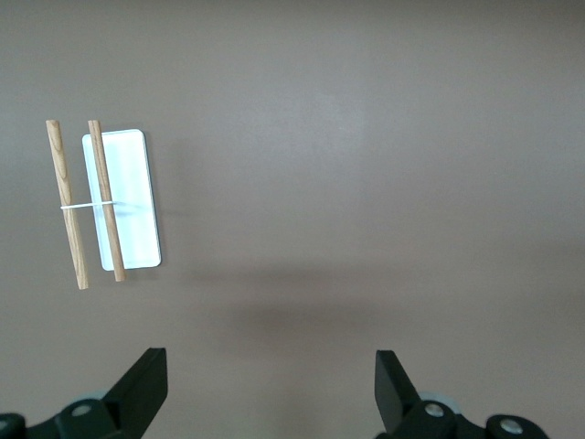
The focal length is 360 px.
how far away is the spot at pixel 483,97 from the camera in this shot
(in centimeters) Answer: 59.1 cm
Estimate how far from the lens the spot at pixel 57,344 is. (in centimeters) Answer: 66.3 cm
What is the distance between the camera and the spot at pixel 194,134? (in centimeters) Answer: 61.0 cm
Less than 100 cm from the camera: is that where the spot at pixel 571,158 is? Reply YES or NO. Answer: YES
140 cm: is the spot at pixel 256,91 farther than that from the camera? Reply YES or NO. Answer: NO
